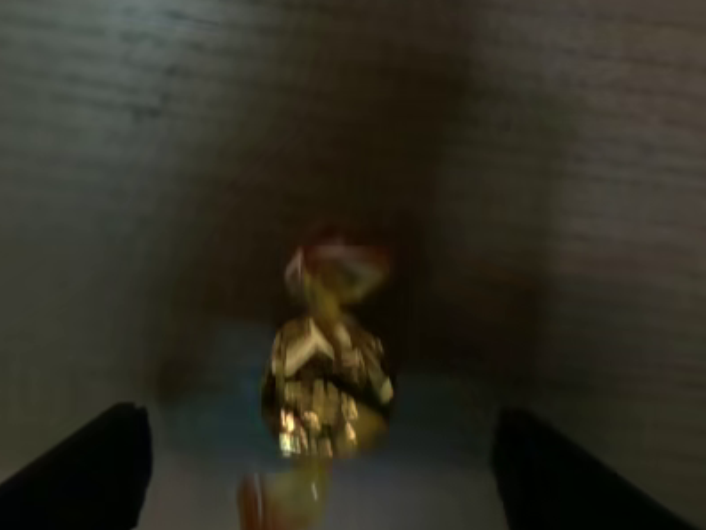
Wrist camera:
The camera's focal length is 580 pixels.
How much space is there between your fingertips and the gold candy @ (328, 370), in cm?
Approximately 1.4cm.
